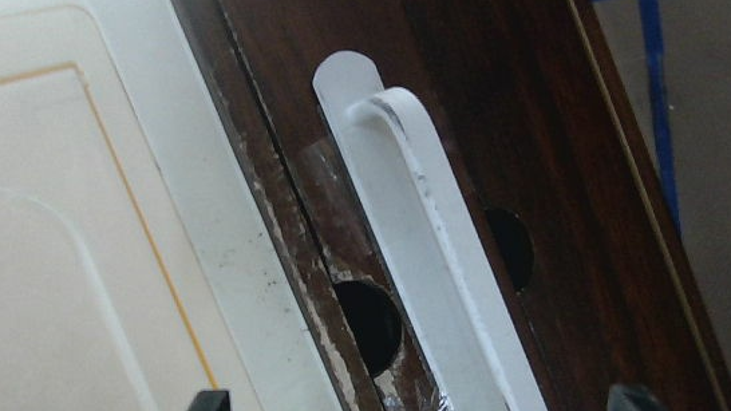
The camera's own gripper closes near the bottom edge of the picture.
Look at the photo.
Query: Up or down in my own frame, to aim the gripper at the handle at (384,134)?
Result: up
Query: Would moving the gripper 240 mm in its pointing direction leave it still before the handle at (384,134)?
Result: no
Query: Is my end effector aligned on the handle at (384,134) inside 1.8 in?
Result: no
